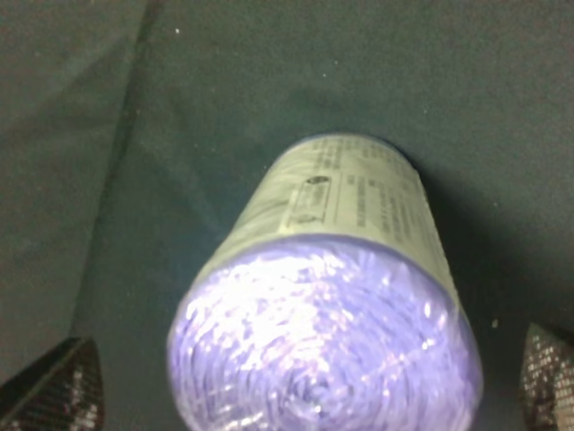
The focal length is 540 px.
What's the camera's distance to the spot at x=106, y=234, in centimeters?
23.6 centimeters

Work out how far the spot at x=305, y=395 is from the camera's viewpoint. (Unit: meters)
0.111 meters

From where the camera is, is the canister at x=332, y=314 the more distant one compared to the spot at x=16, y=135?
no

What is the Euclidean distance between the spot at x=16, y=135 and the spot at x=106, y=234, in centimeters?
5.3 centimeters

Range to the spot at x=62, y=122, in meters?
0.221 meters

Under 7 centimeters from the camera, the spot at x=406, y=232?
no

